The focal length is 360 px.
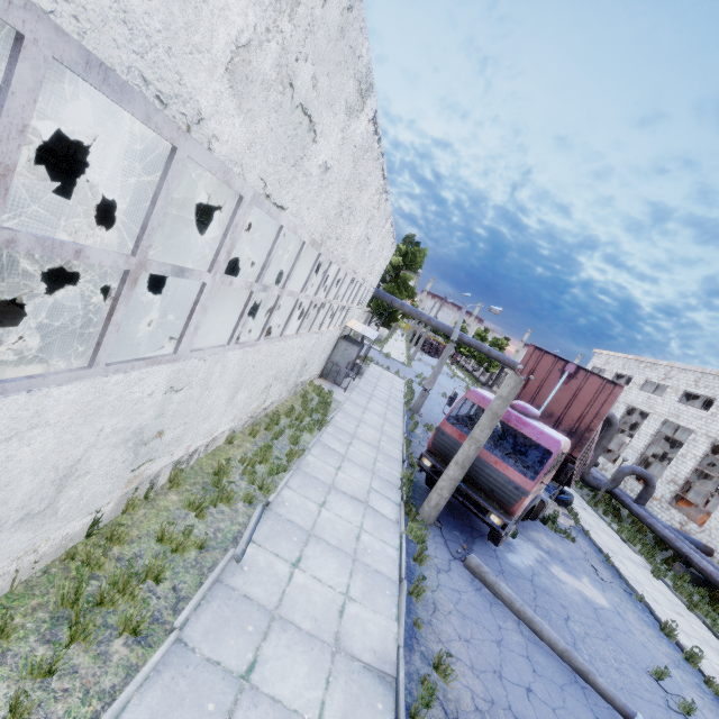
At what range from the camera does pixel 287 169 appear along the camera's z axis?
16.4ft

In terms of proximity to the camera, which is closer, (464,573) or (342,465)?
(464,573)

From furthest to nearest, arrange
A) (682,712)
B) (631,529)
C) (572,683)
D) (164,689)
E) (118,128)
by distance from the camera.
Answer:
(118,128) > (631,529) > (682,712) > (572,683) > (164,689)

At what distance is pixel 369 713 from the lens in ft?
15.2

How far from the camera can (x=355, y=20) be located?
474cm

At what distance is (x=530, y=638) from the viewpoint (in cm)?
752

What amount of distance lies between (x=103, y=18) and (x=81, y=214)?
383 inches

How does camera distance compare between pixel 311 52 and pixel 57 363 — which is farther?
pixel 57 363

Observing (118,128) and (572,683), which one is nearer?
(572,683)

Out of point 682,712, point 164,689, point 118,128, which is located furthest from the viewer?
point 118,128

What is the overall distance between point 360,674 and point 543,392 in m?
10.4

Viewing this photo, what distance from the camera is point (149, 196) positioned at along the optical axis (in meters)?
3.25

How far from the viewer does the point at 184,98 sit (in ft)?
9.64

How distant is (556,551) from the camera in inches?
488

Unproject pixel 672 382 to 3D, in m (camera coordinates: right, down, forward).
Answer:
(24.80, 1.83, 28.50)

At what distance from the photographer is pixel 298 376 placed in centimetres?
1318

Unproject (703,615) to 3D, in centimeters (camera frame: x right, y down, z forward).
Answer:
(1255, 931, 1310)

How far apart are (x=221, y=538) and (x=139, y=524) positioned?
1.27 meters

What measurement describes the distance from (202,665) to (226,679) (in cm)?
32

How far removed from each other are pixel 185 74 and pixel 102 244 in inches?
402

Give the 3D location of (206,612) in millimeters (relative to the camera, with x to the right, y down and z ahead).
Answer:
(-2048, 3383, 4801)

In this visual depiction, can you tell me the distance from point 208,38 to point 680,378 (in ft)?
120

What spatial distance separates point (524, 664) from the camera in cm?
674
